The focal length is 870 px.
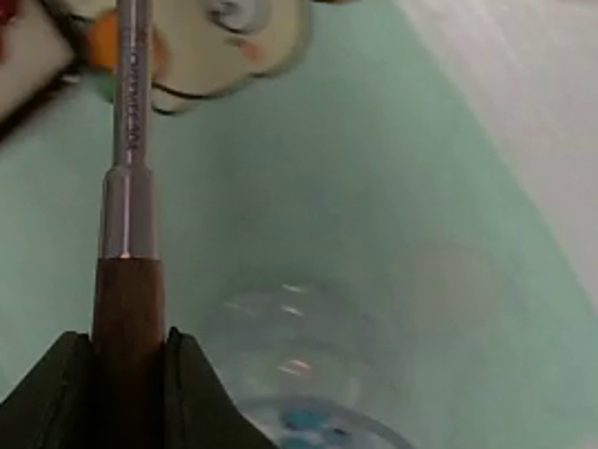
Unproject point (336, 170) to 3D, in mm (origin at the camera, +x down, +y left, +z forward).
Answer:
(-17, -11, 274)

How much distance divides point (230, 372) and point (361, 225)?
0.068m

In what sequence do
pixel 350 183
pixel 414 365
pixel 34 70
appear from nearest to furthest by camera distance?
pixel 34 70 → pixel 350 183 → pixel 414 365

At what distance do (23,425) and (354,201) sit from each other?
0.191 meters

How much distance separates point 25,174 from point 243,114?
0.073 m

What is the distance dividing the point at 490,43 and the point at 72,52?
12.0 centimetres

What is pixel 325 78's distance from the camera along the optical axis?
0.869 feet

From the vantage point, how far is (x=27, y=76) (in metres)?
0.249

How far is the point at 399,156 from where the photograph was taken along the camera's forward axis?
0.894ft

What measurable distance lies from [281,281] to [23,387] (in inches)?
7.06

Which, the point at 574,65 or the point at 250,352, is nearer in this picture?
the point at 574,65

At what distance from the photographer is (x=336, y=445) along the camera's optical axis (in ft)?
1.005

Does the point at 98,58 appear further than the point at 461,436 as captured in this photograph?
No

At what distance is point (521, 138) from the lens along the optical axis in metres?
0.271

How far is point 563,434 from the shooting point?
0.998 ft

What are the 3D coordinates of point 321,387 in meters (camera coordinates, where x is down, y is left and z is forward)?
(0.056, -0.007, 0.299)

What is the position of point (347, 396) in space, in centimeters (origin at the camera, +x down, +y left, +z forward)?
(5.9, -1.6, 30.0)

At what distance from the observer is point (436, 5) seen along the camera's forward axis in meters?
0.258

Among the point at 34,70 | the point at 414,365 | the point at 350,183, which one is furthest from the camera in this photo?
the point at 414,365

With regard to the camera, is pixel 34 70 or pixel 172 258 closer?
pixel 34 70

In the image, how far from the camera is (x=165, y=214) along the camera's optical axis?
27.9 centimetres

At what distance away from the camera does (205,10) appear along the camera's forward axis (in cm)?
25.8

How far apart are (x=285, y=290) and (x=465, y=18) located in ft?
0.324
